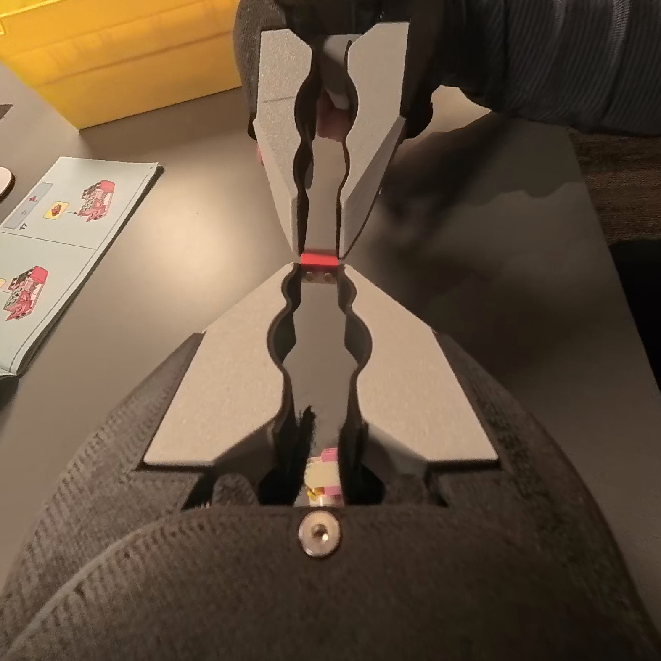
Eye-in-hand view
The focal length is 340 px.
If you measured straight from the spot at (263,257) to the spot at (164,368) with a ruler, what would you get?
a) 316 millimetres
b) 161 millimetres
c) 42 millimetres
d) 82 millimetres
b
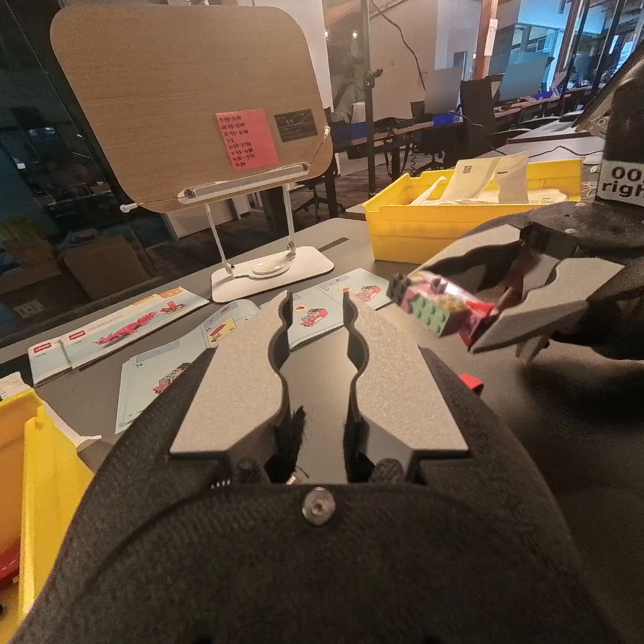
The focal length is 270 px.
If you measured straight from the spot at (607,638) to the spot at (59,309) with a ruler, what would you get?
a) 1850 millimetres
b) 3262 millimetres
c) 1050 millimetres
b
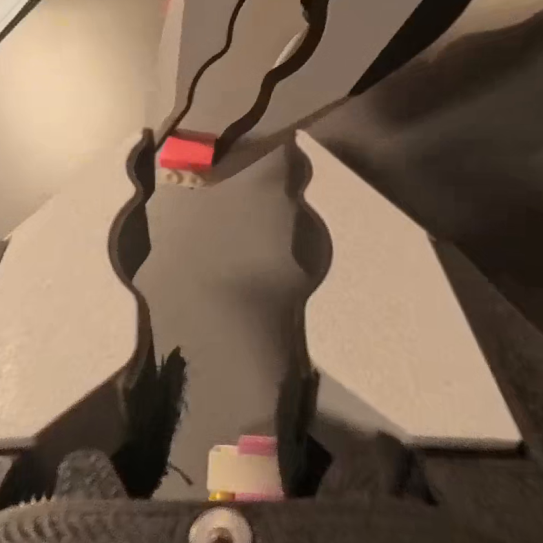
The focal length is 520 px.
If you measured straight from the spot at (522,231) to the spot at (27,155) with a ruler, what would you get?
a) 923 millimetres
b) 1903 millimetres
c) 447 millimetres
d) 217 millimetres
d
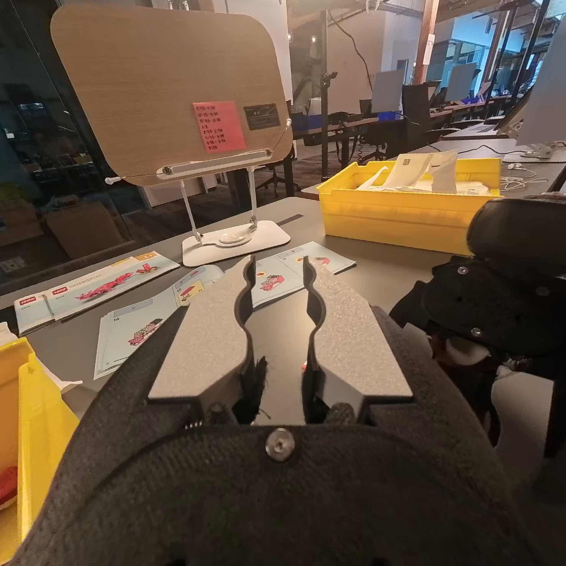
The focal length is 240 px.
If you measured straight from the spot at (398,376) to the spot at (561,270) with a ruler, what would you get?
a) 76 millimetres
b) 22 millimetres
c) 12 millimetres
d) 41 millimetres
a
